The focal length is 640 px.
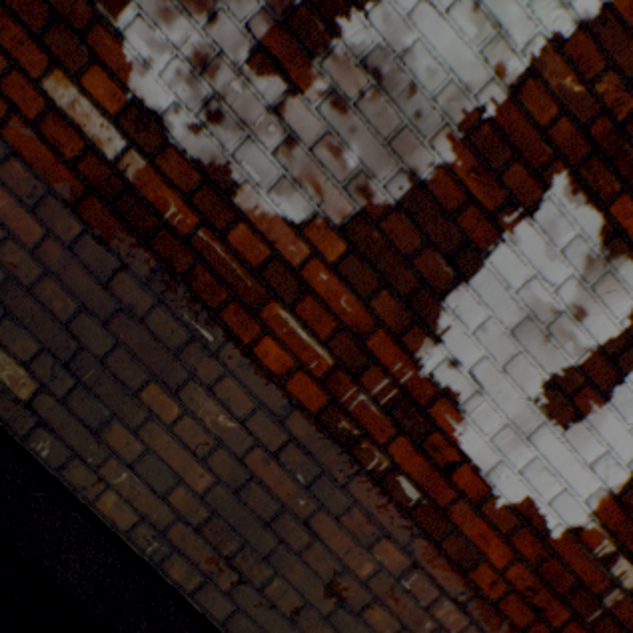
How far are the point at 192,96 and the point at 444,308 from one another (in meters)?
1.02

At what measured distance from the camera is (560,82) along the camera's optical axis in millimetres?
2279

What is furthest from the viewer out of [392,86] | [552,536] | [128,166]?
[552,536]

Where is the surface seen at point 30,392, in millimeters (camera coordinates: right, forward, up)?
(-925, 1931, -241)

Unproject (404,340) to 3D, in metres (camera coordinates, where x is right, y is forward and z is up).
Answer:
(0.27, 2.19, -0.10)

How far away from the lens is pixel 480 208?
7.33 feet

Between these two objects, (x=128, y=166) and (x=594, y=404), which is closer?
(x=128, y=166)

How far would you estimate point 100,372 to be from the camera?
1.98 m

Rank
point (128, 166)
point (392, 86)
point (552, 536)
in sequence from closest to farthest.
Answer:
point (128, 166) → point (392, 86) → point (552, 536)

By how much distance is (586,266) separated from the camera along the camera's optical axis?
7.58ft

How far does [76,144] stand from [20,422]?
882 mm

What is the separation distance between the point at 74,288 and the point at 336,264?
0.83 m

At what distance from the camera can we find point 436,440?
2.22 m

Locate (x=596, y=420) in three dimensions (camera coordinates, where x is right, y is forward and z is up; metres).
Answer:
(0.91, 2.33, -0.37)

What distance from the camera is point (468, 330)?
2233 mm

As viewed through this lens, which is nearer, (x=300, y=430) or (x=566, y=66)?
(x=300, y=430)

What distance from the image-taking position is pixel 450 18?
2.20 m

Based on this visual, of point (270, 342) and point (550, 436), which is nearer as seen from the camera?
point (270, 342)

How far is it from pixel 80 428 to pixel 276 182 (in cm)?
99

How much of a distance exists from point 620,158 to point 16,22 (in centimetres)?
188

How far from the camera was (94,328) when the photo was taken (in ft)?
6.49

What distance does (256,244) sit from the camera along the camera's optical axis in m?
2.09

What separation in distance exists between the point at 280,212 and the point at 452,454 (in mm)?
981
